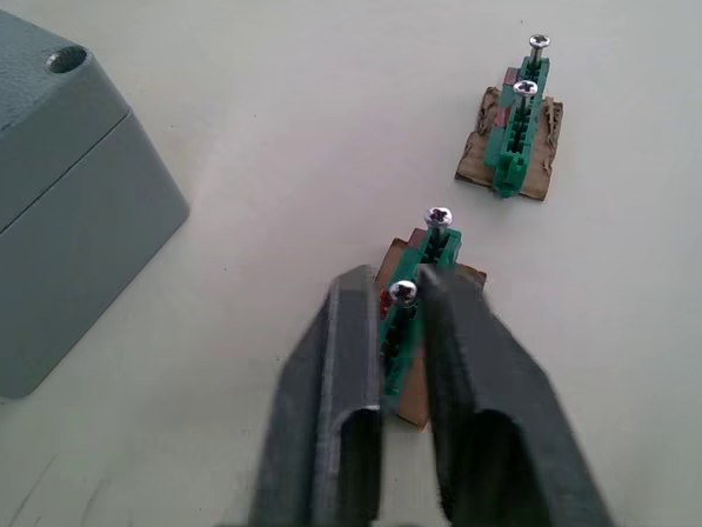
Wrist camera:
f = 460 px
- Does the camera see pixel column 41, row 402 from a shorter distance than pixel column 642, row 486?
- no
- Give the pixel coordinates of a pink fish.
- The camera can't see the pink fish from here.
